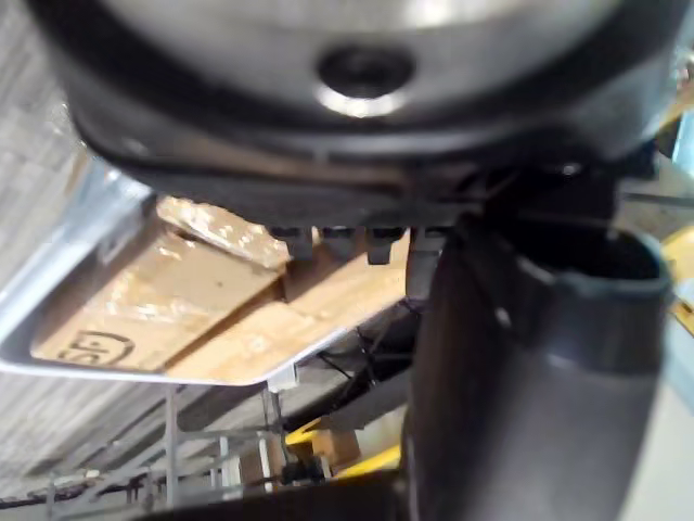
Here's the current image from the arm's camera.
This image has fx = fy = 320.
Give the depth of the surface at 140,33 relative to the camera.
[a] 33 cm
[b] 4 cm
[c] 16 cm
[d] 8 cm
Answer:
[b]
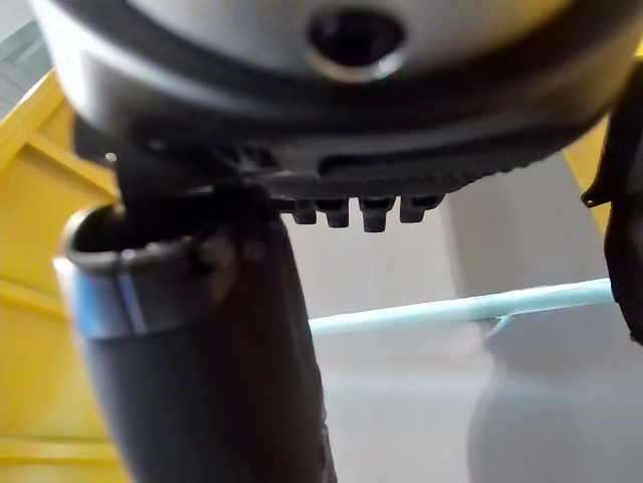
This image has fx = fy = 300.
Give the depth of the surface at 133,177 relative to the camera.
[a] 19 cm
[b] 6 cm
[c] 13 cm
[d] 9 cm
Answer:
[b]
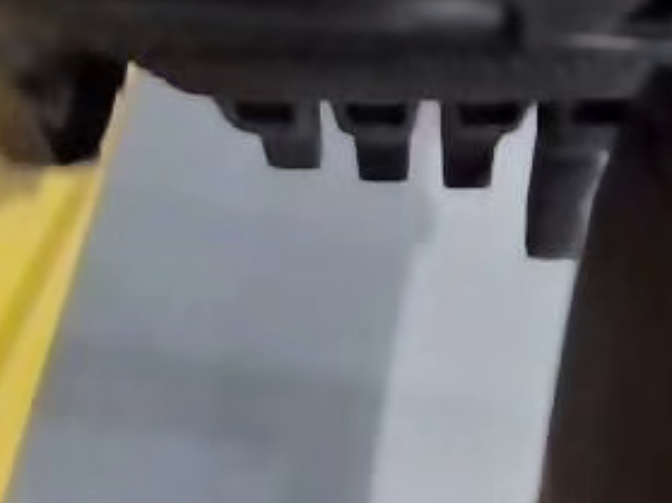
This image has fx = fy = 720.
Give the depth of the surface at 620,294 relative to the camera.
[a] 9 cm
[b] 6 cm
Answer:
[b]
